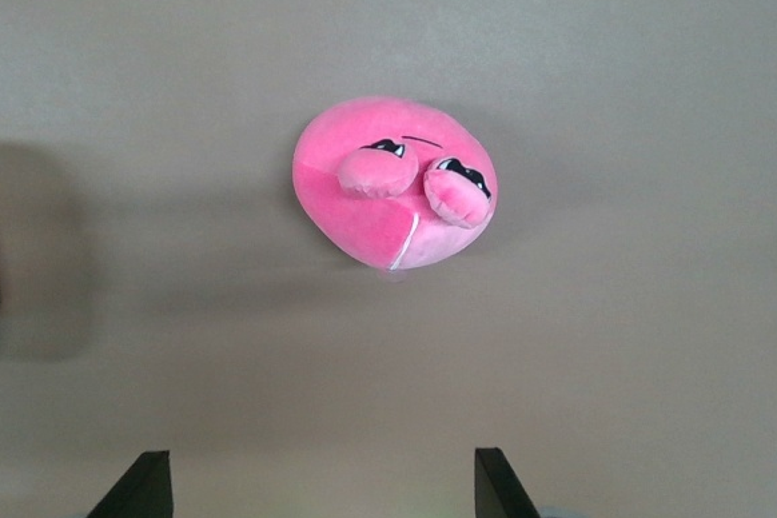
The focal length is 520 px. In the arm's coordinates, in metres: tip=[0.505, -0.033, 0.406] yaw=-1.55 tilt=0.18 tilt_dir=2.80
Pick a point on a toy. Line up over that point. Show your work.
Toy: at (394, 180)
Spot straight below the gripper: (361, 245)
Gap right in the image ≈ 0.026 m
Gap up in the image ≈ 0.062 m
Image right, in the arm's axes = (cos(yaw), sin(yaw)) = (cos(-1.55), sin(-1.55)) = (0.021, -1.000)
Image up, in the arm's axes = (-sin(yaw), cos(yaw)) = (1.000, 0.021)
Move = gap right × image right + gap up × image up = 0.026 × (0.021, -1.000) + 0.062 × (1.000, 0.021) = (0.063, -0.025) m
New position = tip + move = (0.505, -0.033) + (0.063, -0.025) = (0.568, -0.058) m
Length of the move = √(0.063² + (-0.025)²) = 0.068 m
Lined up to begin with (within 0.02 m)? 0.068 ≥ 0.02, so no
